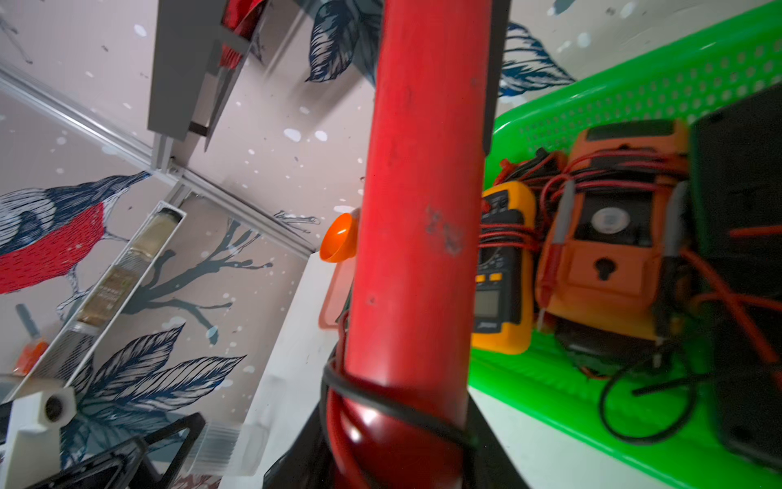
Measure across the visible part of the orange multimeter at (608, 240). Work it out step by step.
Physical span ≈ 16.5 cm
Edges: (595, 327), (628, 122)
Span in the image = sqrt((628 - 595)^2 + (327 - 122)^2) = 208 px
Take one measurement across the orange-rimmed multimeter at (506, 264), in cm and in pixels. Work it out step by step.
Physical span ≈ 13.8 cm
Edges: (501, 352), (512, 181)
Span in the image = sqrt((512 - 501)^2 + (352 - 181)^2) = 171 px
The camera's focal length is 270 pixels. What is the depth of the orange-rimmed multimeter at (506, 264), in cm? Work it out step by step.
Depth = focal length * physical span / span in the image = 270 * 13.8 / 171 = 21.8 cm
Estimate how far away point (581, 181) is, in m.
0.220
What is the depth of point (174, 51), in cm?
22.4
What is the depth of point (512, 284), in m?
0.217
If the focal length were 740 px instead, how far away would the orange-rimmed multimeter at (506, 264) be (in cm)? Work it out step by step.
Depth = focal length * physical span / span in the image = 740 * 13.8 / 171 = 59.7 cm
